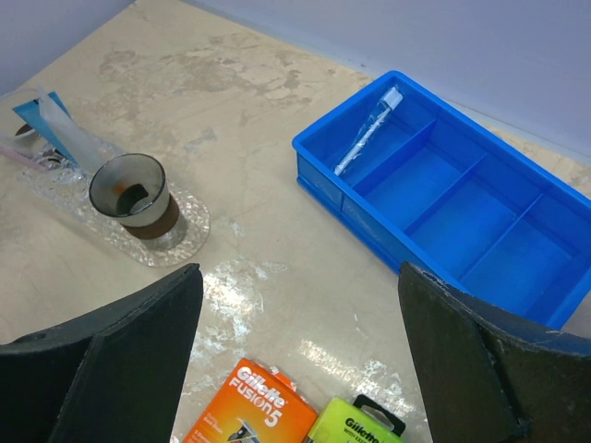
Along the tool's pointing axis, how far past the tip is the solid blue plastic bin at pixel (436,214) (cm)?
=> 24.7
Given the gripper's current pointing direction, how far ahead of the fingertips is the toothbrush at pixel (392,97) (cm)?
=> 38.0
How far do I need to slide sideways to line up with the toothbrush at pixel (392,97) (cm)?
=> right by 12.6
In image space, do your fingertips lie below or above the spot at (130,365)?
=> Above.
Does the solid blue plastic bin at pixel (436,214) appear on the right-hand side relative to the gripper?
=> Yes.
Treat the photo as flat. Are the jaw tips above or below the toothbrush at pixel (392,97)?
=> Below.
